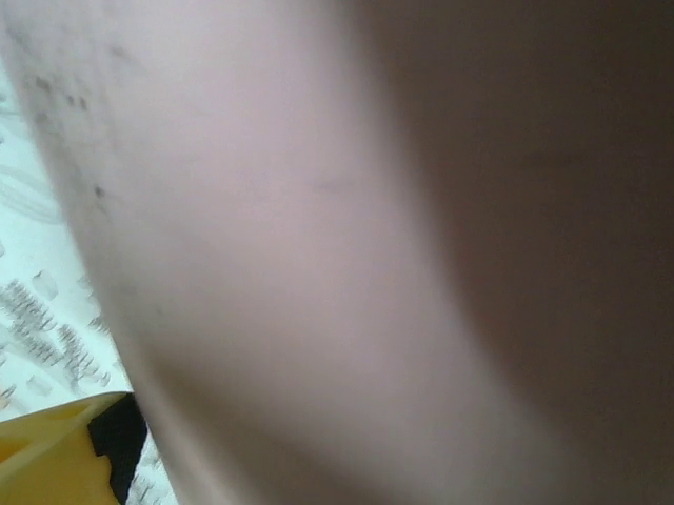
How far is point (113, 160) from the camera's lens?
8.5 cm

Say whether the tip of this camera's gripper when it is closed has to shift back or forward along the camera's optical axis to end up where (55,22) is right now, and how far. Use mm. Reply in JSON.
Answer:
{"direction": "back", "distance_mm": 19}

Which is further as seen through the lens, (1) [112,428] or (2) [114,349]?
(2) [114,349]

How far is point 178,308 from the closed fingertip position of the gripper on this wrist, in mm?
45

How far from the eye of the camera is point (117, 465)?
8.5cm

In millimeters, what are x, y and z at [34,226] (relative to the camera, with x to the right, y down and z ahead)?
(-70, -6, 93)

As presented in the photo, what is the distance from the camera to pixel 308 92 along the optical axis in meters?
0.077

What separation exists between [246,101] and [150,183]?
2.7 centimetres

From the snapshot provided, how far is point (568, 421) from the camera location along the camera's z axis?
8.6cm

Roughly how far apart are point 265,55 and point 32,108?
0.163ft

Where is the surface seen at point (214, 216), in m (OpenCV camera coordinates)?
(-0.026, -0.007, 0.085)

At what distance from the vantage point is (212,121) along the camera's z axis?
0.260 feet

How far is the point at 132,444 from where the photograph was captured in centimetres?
9.0

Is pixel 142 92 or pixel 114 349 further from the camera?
pixel 114 349

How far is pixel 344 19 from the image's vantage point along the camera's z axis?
0.071 meters

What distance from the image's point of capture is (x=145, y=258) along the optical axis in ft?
0.302

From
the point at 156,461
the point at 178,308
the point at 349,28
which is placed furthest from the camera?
the point at 156,461

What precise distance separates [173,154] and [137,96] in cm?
1.2

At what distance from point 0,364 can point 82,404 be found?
0.165 ft

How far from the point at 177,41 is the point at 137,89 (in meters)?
0.012

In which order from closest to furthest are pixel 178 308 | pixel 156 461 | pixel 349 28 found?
pixel 349 28 < pixel 178 308 < pixel 156 461

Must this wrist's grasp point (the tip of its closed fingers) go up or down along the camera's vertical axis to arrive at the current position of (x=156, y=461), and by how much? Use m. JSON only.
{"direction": "down", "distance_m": 0.033}

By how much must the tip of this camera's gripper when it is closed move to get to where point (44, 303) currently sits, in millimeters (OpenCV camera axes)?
(-76, -23, 10)

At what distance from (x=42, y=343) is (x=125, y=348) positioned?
0.024 m

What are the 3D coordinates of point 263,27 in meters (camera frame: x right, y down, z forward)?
(-0.014, -0.040, 0.073)

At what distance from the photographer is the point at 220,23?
73 mm

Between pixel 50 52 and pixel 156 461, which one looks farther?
pixel 156 461
